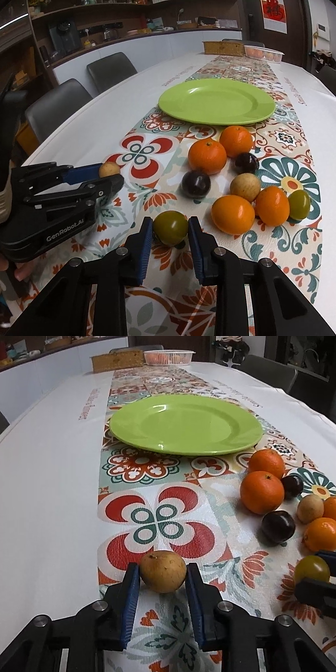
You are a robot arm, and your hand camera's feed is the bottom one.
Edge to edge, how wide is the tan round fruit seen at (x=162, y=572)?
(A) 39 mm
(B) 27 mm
(B) 27 mm

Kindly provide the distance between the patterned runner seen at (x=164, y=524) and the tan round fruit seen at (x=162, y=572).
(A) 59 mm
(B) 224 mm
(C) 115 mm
(A) 59 mm

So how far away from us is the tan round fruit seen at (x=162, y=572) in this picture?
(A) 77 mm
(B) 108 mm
(B) 108 mm

